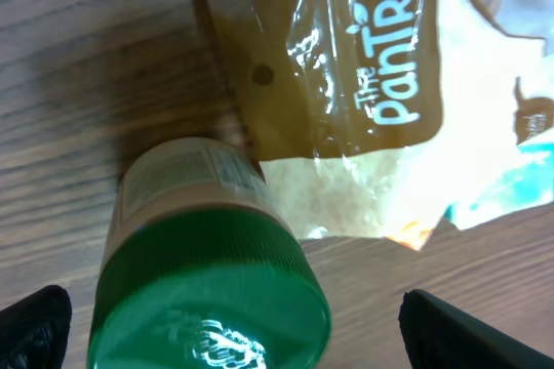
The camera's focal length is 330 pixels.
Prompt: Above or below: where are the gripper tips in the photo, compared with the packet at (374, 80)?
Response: Below.

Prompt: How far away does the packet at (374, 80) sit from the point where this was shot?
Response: 10.7 centimetres.

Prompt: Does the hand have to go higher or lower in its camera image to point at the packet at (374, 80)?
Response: Up.

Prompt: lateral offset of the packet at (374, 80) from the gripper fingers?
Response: Right 4.3 centimetres.

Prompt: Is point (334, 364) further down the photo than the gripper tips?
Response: Yes.

